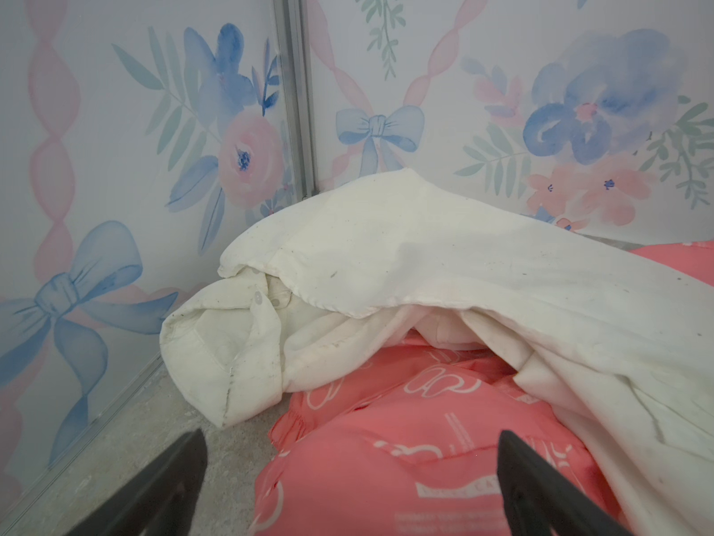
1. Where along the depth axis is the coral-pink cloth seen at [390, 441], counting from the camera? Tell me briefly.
Somewhere near 120 mm.
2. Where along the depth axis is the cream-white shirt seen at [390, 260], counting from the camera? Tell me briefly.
Somewhere near 286 mm.
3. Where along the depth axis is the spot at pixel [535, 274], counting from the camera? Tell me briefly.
Somewhere near 226 mm.
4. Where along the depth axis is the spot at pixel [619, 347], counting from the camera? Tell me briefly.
Somewhere near 156 mm.
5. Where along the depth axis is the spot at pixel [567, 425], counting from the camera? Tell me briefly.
Somewhere near 168 mm.
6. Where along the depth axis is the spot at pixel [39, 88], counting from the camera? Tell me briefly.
Somewhere near 197 mm.
